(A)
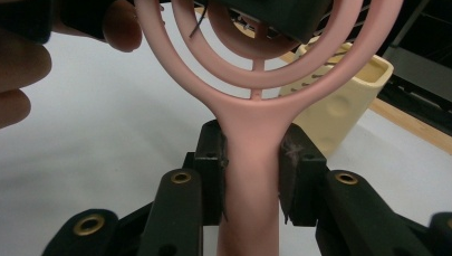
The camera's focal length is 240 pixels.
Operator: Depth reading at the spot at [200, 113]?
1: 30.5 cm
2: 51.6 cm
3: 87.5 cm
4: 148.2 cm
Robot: 1
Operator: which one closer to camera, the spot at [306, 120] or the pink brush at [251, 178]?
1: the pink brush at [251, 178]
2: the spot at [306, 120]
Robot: 1
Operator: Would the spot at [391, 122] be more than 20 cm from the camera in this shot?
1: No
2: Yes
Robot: 2
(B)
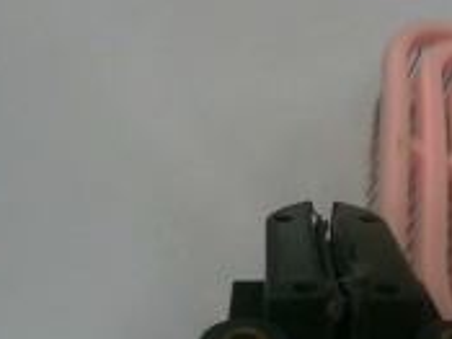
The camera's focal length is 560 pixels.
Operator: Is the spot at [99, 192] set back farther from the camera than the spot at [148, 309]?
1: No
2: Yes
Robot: 2
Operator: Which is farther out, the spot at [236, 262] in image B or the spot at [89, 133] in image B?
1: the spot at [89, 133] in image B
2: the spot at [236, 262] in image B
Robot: 1
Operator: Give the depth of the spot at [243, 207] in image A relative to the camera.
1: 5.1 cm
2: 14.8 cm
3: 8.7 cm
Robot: 3
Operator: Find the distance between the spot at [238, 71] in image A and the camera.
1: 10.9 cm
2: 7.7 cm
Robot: 2
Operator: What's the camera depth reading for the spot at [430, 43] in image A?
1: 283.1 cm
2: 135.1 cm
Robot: 2
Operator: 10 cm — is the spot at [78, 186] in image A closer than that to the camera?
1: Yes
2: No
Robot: 2
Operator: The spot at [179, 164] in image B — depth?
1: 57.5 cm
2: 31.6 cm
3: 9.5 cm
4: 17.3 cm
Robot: 4
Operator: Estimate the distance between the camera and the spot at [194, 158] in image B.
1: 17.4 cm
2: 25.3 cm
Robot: 1
